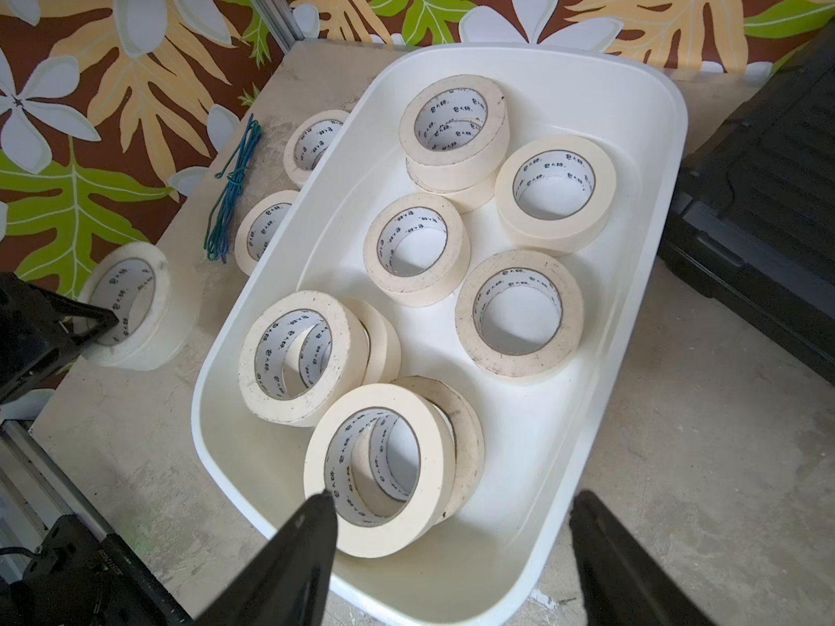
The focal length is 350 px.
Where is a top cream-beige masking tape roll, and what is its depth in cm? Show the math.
Pixel: (455, 122)
Edge pixels: (440, 80), (473, 185)
Size in pixels = √((473 - 440)² + (185 - 80)²) = 110 px
True size ≈ 12.3 cm
Distance from the camera = focal length · true size / size in pixels = 350 · 12.3 / 110 = 39.1 cm
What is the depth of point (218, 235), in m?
0.496
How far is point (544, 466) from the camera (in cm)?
29.5
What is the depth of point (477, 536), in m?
0.296
